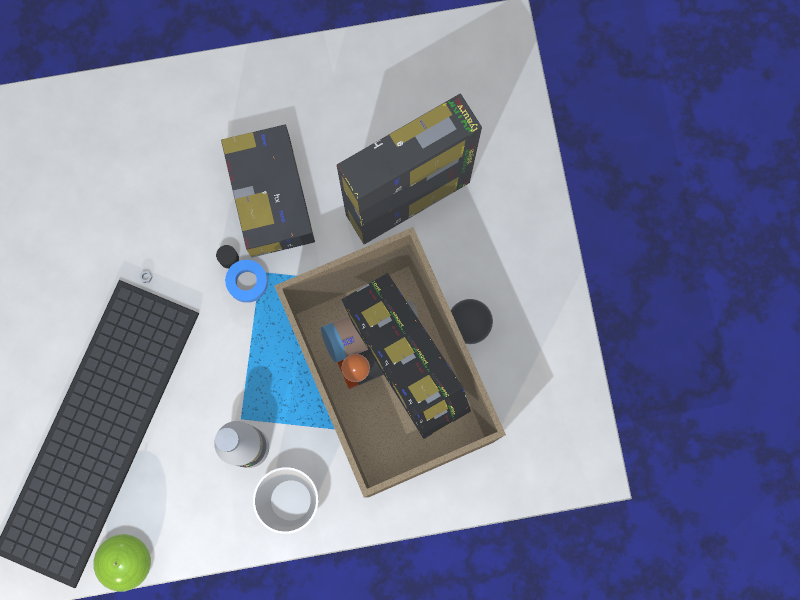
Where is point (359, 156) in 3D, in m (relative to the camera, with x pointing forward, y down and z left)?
(1.541, -0.186, 0.052)

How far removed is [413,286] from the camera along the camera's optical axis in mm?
1791

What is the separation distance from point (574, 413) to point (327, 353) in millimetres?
377

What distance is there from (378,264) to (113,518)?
538mm

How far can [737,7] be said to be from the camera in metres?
2.588

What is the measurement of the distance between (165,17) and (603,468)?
1.444m

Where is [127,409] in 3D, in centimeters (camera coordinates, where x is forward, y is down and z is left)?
(174.7, 16.1, 40.0)

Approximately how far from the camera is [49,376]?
5.814ft

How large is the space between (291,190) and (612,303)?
958 mm

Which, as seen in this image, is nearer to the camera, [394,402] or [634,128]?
[394,402]

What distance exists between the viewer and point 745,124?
2544mm

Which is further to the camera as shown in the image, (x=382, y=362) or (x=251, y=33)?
(x=251, y=33)

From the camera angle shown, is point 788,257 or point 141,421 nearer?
point 141,421

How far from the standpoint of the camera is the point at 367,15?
8.478 feet

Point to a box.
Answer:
(410,168)

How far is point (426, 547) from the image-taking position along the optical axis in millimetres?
2396

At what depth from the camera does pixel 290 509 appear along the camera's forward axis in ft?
5.695

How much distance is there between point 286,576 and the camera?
7.829 feet
